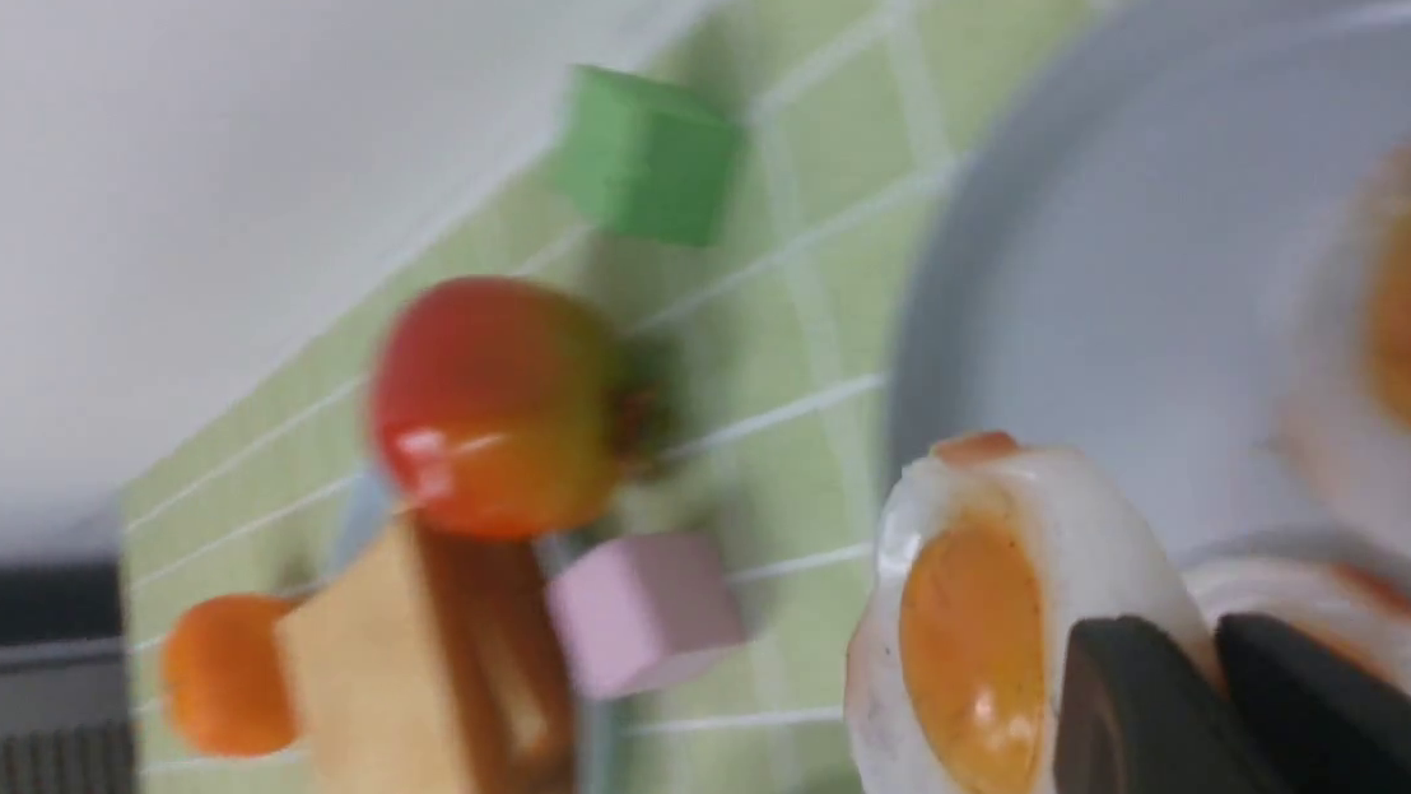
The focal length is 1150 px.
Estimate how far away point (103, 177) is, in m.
0.362
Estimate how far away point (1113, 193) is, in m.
0.225
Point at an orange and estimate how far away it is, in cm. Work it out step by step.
Location: (219, 659)
Opposite edges: (227, 596), (230, 756)
Apparent span = √((230 - 227)² + (756 - 596)²) = 160 px
True span ≈ 7.1 cm
Depth = focal length × true span / apparent span = 1150 × 7.1 / 160 = 51.0 cm
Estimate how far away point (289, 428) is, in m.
0.565
